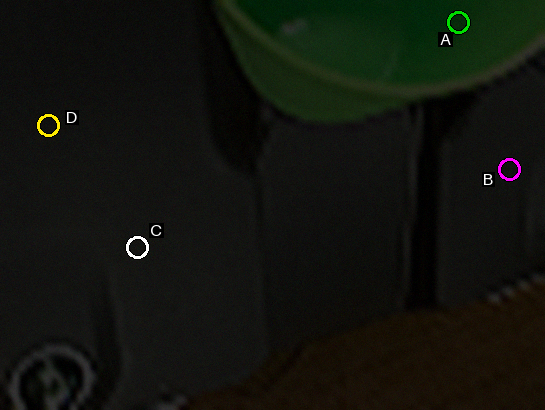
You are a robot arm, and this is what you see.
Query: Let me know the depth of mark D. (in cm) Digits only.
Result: 39.2
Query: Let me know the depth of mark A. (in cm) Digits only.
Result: 14.9
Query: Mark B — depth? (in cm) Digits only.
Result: 59.8
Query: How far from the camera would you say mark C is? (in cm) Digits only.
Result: 43.9
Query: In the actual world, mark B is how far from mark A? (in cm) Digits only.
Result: 49.1
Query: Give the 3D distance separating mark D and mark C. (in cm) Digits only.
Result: 10.9
